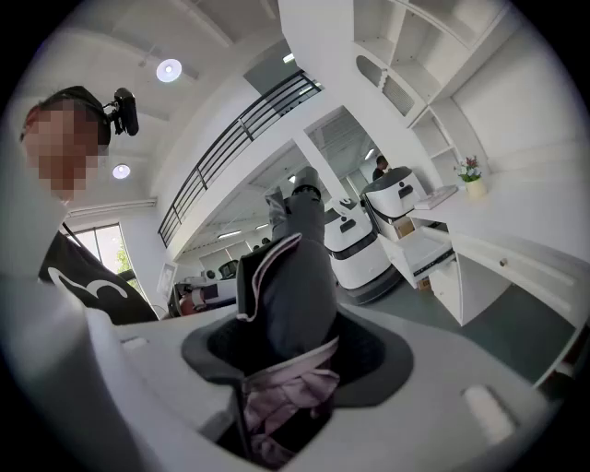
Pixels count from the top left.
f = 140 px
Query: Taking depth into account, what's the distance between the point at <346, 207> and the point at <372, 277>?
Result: Roughly 75 cm.
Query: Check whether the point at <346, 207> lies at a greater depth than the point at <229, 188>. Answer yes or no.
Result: No.
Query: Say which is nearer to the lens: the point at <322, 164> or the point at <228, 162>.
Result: The point at <322, 164>.
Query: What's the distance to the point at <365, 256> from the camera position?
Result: Roughly 128 cm.
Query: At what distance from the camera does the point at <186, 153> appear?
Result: Roughly 280 cm.
